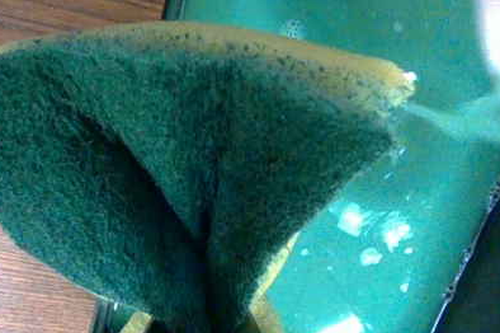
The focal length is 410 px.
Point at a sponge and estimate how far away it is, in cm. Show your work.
Position in the image: (168, 179)
Endpoints: (38, 39), (300, 230)
Apparent size = sqrt((300 - 38)^2 + (230 - 39)^2) = 324 px
Physical size ≈ 5.1 cm
Distance = focal length * physical size / apparent size = 410 * 5.1 / 324 = 6.5 cm
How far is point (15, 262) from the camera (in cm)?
19.5
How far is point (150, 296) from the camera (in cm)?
7.0
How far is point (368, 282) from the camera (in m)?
0.214
